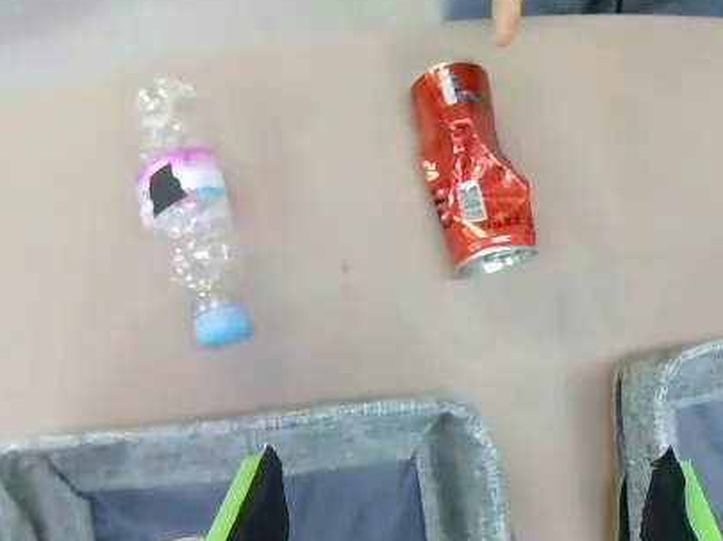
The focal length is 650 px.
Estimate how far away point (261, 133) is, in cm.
41.7
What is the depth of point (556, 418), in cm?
39.8
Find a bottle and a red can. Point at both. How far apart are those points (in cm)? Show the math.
Bottle: pixel (184, 204), depth ≈ 35.2 cm
Red can: pixel (482, 199), depth ≈ 37.2 cm
Offset across the image ≈ 17.2 cm
Depth offset = 37.2 − 35.2 = 2.0 cm
Straight-line distance = √(offset across the image² + depth offset²) = √(17.2² + 2.0²) = 17.3 cm
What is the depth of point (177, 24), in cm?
136.5
